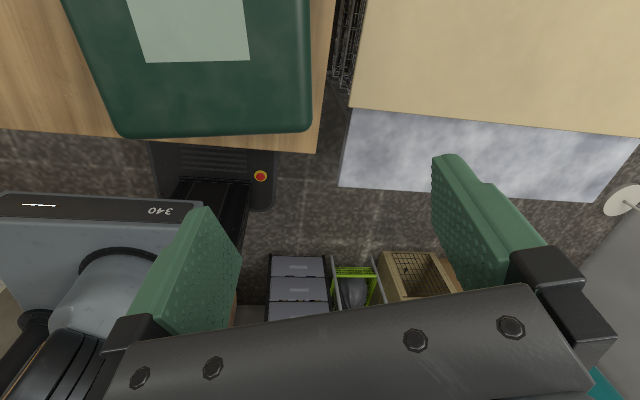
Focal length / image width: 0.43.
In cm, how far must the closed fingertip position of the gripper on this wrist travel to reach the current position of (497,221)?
6.9

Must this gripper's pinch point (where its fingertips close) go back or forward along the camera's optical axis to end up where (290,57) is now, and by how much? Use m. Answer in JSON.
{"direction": "forward", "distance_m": 0.216}

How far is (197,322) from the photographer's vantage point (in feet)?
0.330

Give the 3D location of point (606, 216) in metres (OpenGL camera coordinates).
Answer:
(1.752, -0.101, -1.760)

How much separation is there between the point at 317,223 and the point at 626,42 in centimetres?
128.7

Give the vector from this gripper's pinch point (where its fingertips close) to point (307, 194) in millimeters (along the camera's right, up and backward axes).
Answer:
(-66, 35, -1338)

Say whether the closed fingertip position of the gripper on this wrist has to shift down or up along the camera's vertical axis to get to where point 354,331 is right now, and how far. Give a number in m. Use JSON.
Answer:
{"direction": "down", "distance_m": 0.021}

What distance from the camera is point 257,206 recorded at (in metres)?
1.179

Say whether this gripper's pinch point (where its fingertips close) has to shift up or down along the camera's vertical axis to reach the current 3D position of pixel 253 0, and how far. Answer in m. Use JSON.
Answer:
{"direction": "up", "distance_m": 0.223}

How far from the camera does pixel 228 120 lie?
15.08 inches

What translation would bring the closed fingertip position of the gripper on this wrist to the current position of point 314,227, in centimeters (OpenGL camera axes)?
(-3.3, -14.6, -146.5)

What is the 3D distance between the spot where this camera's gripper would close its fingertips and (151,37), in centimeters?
33.0

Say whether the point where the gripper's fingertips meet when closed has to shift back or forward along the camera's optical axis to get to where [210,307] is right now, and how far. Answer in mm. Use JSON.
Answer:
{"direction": "back", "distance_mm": 21}

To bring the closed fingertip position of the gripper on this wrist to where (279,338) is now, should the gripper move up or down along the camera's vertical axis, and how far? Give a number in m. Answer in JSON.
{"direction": "down", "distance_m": 0.024}

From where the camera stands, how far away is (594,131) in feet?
1.808

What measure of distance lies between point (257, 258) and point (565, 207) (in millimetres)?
1830

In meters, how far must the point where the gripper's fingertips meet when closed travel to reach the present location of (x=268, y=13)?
0.292

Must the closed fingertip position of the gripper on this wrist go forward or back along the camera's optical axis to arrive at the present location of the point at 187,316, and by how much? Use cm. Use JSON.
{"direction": "back", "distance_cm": 3.4}

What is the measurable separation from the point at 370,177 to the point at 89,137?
4.144 ft

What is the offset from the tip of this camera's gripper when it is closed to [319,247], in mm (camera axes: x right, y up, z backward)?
(-5, -271, -1554)
